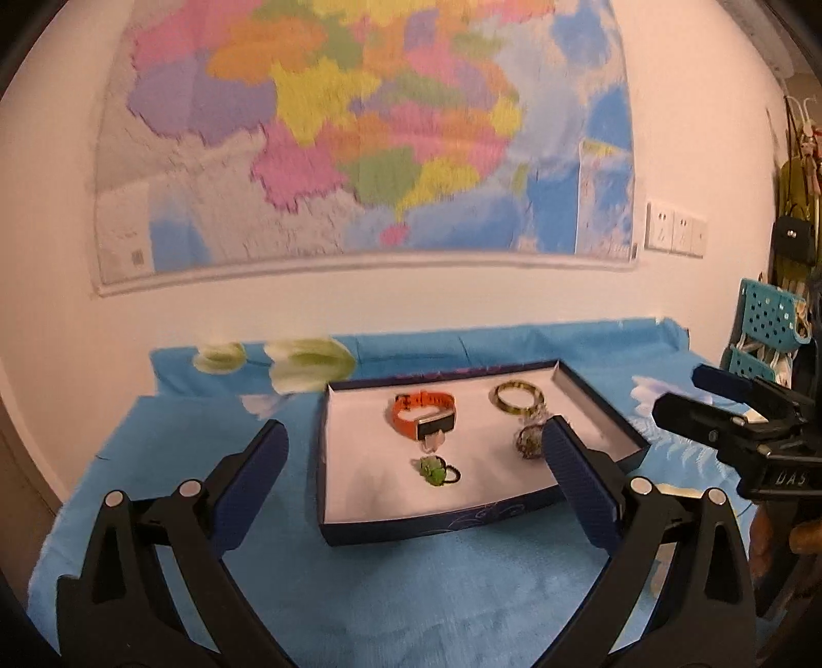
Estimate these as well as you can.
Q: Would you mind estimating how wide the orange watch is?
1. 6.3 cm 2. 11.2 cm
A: 1
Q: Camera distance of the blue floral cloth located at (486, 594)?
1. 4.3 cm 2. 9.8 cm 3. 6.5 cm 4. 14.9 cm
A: 4
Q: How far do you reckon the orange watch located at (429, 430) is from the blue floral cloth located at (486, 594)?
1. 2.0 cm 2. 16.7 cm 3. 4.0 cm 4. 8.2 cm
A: 2
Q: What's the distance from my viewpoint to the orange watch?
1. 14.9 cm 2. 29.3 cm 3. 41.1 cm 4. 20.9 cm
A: 2
